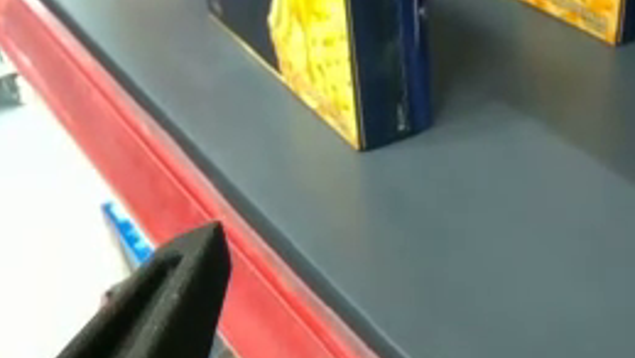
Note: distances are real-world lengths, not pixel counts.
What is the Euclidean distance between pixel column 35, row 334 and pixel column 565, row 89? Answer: The distance is about 129.7 cm.
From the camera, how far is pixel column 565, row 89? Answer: Roughly 37.6 cm.
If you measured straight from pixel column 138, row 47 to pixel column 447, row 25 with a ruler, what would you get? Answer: Roughly 16.0 cm.
